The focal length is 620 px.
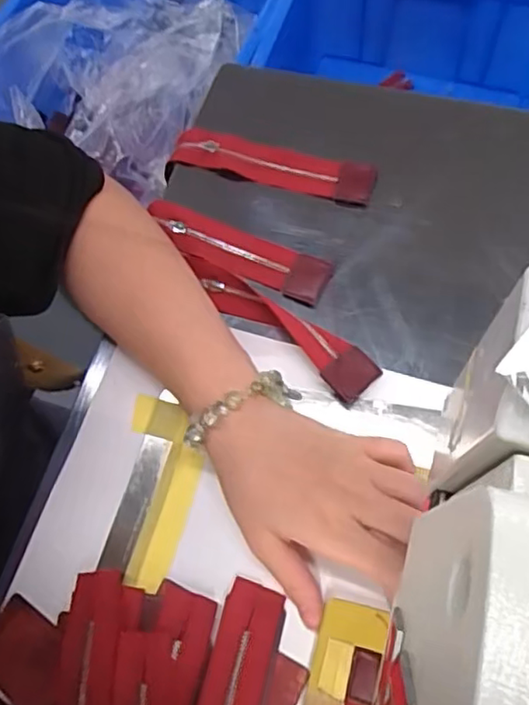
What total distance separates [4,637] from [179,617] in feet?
0.345

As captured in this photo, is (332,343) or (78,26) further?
(78,26)

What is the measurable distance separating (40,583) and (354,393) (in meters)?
0.220

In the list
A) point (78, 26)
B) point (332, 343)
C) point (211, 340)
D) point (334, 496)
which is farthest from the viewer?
point (78, 26)

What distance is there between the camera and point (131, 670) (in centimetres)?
35.1

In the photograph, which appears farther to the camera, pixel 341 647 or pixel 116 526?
pixel 116 526

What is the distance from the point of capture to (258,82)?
49.3 cm

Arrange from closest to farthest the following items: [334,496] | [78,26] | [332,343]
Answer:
[334,496]
[332,343]
[78,26]

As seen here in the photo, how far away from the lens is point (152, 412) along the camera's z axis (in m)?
0.409

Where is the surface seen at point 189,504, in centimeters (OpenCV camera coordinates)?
(-4.6, 9.2, 38.5)

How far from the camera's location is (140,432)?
406 millimetres

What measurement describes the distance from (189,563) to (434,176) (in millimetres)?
312

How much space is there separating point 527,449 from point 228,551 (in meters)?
0.258

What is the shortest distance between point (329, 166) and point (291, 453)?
231mm

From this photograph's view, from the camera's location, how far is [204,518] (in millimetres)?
381

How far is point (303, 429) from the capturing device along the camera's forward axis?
349 mm

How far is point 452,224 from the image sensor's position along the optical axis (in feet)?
1.420

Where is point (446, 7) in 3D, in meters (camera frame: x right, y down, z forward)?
(0.252, -0.477, 0.814)

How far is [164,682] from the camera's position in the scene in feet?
1.143

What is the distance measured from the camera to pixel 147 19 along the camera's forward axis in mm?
866

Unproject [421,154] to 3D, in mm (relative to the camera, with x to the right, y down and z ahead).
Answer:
(118, -149, 451)

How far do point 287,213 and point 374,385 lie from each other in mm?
145
